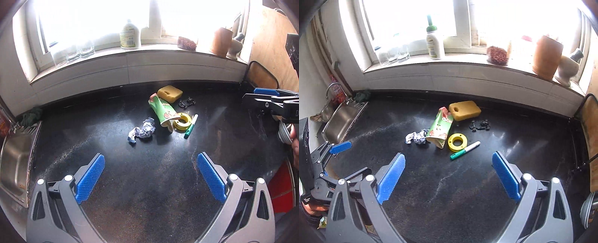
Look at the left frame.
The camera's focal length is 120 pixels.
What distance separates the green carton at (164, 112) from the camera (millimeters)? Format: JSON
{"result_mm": 303}
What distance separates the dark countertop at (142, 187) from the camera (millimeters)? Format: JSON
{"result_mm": 241}
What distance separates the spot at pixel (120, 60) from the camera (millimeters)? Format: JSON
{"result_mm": 348}
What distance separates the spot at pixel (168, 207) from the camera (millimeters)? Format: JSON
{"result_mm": 209}
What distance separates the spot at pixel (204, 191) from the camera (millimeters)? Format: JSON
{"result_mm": 228}
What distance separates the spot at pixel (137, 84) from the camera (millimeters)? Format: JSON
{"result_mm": 433}
